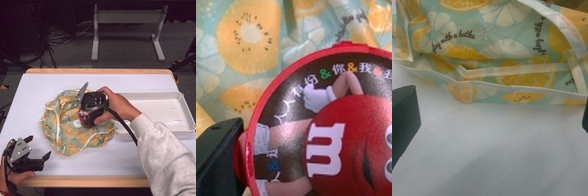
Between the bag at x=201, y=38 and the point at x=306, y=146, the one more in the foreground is the point at x=306, y=146.
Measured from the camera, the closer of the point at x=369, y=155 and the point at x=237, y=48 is the point at x=369, y=155.
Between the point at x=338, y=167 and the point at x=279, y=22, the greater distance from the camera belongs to the point at x=279, y=22.
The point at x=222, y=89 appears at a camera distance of 18.3 centimetres.
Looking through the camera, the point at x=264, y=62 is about 17.6 centimetres away.
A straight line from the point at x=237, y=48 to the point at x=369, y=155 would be 12.2 centimetres long.
